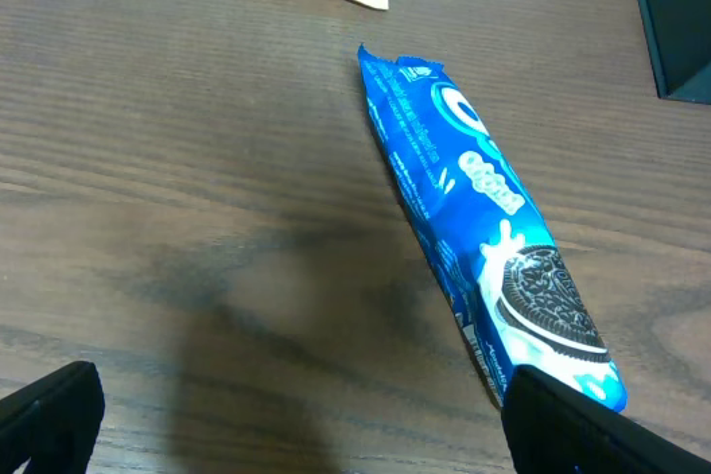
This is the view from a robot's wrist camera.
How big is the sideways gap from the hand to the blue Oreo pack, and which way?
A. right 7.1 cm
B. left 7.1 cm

A

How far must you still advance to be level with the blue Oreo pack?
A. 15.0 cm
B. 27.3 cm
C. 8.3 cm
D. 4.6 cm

C

